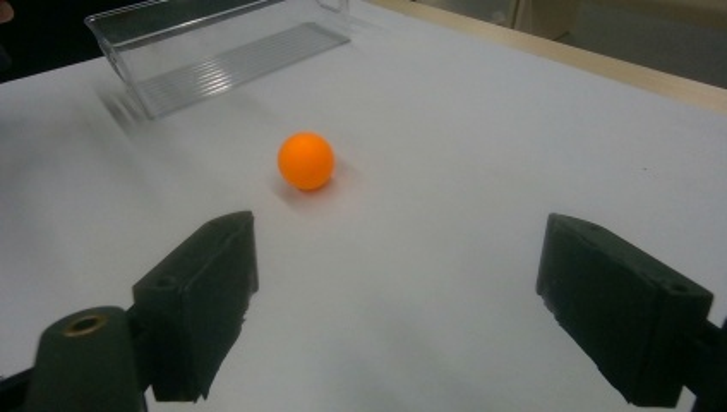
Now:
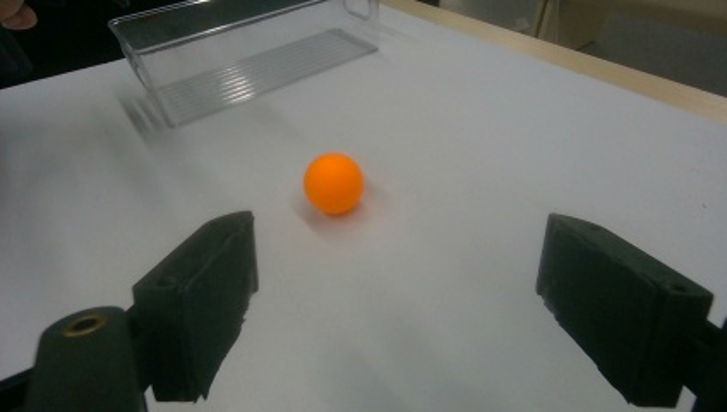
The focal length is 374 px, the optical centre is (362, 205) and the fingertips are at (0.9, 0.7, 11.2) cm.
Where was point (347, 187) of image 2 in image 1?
[319, 165]
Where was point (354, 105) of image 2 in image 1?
[327, 93]
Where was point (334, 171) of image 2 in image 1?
[307, 149]
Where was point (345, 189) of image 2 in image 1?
[318, 167]
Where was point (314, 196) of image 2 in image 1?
[288, 173]
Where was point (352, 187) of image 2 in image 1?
[324, 165]
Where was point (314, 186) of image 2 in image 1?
[288, 164]
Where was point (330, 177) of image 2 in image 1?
[303, 156]
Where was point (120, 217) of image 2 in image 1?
[107, 204]
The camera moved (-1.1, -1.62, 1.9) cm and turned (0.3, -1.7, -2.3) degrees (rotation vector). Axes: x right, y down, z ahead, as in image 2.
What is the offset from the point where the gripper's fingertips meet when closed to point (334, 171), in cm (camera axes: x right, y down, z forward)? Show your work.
Same point in image 1: (307, 149)
Lens distortion: small
Without the rotation = (307, 149) rotated by (-0.3, 1.7, 2.3) degrees = (321, 149)
Shift in y = 149 - 171 = -22 px
Pixels from centre = 149 - 205 = -56 px
Depth = (focal length × move down - pixels from centre × move ahead) / shift = (374 × (-1.62) - (-56) × 1.9) / (-22) = (-605.88 - (-106.4)) / (-22) = -499.48 / (-22) = 22.7 cm
Right of the camera = (x - centre x) × depth / focal length = (334 - 362) × 22.7 / 374 = -1.7 cm
Down from the camera = (y - centre y) × depth / focal length = (171 - 205) × 22.7 / 374 = -2.1 cm
From the fingertips = (right, down, depth) - fingertips = (-1.7, -2.1, 22.7) - (0.9, 0.7, 11.2) = (-2.6, -2.8, 11.5) cm
Between the fingers? no
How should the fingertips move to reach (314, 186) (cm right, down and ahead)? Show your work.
Same point in image 1: (288, 164)
Lens distortion: small
Without the rotation = (288, 164) rotated by (-0.3, 1.7, 2.3) degrees = (301, 163)
Shift in y = 163 - 186 = -23 px
Pixels from centre = 163 - 205 = -42 px
Depth = (focal length × move down - pixels from centre × move ahead) / shift = (374 × (-1.62) - (-42) × 1.9) / (-23) = (-605.88 - (-79.8)) / (-23) = -526.08 / (-23) = 22.9 cm
Right of the camera = (x - centre x) × depth / focal length = (314 - 362) × 22.9 / 374 = -2.9 cm
Down from the camera = (y - centre y) × depth / focal length = (186 - 205) × 22.9 / 374 = -1.2 cm
From the fingertips = (right, down, depth) - fingertips = (-2.9, -1.2, 22.9) - (0.9, 0.7, 11.2) = (-3.8, -1.9, 11.7) cm
Between the fingers? no
